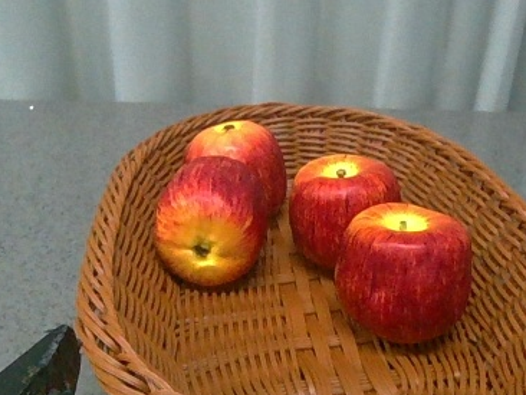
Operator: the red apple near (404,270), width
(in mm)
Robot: In reality, the red apple near (404,270) is 67 mm wide.
